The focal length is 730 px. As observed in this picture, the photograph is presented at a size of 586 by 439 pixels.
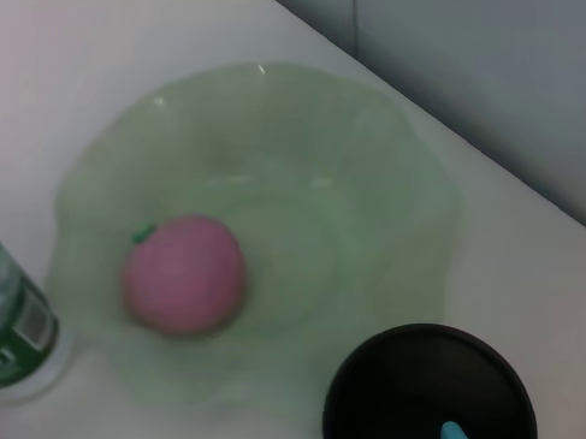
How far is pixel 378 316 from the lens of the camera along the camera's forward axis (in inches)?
15.91

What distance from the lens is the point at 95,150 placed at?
421mm

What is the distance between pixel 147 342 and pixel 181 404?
0.135 ft

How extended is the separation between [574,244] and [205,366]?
8.90 inches

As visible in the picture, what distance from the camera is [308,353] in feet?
1.313

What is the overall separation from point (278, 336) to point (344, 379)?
0.122 metres

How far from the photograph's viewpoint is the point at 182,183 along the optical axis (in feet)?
1.477

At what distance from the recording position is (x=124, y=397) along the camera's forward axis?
15.70 inches

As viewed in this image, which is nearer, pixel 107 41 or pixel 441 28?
pixel 441 28

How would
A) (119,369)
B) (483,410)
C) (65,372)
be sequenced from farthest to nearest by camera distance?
(65,372) > (119,369) > (483,410)

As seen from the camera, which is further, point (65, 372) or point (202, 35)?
point (202, 35)

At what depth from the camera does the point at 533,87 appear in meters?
0.401

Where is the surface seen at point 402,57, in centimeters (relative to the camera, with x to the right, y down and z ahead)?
(7.2, -10.7, 48.2)

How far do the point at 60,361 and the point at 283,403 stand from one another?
0.121 m

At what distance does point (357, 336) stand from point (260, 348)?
5.5 cm

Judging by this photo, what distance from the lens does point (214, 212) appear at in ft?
1.480

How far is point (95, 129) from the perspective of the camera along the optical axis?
497mm

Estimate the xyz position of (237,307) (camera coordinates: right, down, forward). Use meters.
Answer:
(-0.031, 0.049, 0.406)

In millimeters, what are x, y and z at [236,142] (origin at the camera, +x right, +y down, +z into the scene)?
(-35, -48, 454)

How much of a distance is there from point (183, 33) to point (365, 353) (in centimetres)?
32.5

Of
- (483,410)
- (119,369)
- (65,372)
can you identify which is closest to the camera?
(483,410)

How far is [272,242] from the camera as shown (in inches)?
17.23

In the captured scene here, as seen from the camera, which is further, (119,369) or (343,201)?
(343,201)
